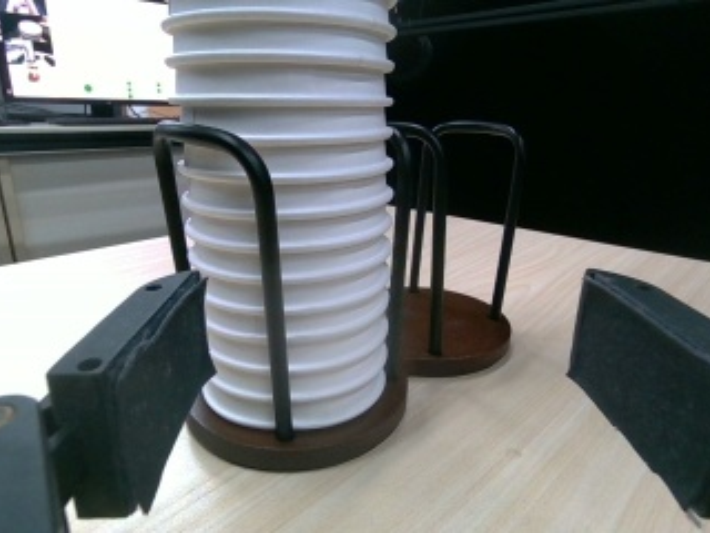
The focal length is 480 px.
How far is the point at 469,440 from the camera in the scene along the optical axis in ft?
0.692

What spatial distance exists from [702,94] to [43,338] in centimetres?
93.0

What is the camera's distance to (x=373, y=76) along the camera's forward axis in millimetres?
173

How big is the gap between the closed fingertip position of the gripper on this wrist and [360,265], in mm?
72

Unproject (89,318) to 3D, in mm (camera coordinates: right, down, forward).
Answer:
(-183, 36, 325)

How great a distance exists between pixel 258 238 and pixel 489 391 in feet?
0.505

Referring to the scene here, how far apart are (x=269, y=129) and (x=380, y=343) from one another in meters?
0.102

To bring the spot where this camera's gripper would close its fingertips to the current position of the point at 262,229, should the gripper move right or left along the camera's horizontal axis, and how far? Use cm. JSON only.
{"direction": "left", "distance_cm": 3.6}

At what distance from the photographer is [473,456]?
0.202 meters

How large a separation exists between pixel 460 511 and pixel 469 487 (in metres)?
0.013

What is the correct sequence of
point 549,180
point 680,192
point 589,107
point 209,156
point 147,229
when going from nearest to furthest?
1. point 209,156
2. point 680,192
3. point 589,107
4. point 549,180
5. point 147,229

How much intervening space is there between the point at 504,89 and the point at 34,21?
1.426m

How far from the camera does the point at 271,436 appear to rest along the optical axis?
0.634 feet

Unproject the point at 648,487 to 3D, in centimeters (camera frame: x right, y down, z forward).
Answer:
(11.3, 8.5, 18.8)

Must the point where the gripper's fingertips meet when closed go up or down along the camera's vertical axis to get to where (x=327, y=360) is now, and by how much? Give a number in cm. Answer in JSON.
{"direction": "down", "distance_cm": 3.0}

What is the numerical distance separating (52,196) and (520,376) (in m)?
1.465

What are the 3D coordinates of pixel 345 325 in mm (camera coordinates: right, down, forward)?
(-4, 23, 189)

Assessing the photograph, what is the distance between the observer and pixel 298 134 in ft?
0.522

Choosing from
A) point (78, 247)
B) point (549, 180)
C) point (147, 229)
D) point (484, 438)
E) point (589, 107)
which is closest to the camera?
point (484, 438)

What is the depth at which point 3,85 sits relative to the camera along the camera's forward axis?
1442 millimetres

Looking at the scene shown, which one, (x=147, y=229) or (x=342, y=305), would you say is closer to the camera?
(x=342, y=305)

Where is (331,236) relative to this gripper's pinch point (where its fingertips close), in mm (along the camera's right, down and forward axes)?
(-15, -18, 62)

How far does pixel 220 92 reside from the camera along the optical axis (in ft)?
0.515

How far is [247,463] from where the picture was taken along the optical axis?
18.9cm

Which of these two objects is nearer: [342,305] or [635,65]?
[342,305]

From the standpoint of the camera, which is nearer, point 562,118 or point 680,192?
point 680,192

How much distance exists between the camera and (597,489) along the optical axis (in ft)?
0.611
